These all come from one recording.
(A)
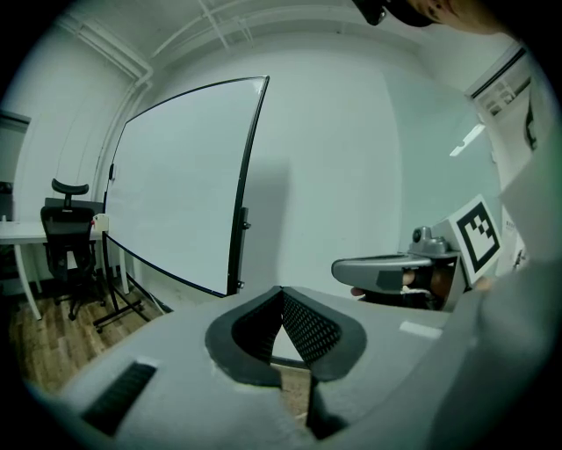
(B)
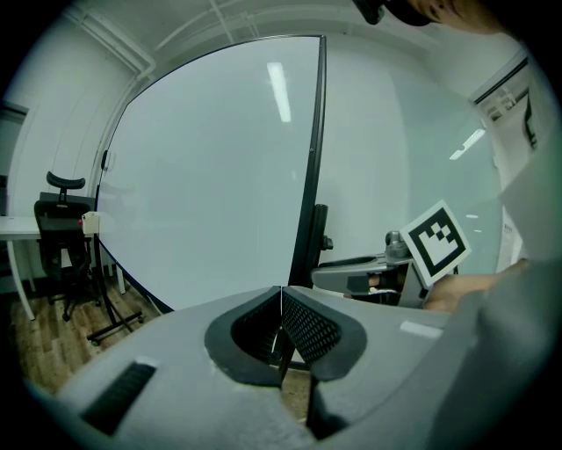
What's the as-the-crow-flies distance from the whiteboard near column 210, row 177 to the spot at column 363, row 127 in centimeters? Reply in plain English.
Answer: approx 89.5cm
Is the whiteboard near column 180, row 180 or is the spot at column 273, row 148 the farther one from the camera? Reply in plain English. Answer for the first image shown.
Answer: The more distant is the spot at column 273, row 148.
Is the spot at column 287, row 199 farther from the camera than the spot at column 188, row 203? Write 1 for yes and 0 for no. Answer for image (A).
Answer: 1
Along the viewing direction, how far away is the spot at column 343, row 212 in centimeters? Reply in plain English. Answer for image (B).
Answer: Estimated at 67.0cm.
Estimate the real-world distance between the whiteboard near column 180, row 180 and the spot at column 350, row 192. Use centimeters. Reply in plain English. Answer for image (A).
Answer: 83.3cm
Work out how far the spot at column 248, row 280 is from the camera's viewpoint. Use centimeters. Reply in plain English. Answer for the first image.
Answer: Somewhere near 79.4cm.
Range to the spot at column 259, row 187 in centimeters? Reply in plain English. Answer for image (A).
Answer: Roughly 78.3cm.
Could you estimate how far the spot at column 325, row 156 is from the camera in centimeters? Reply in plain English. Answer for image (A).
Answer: Close to 71.8cm.
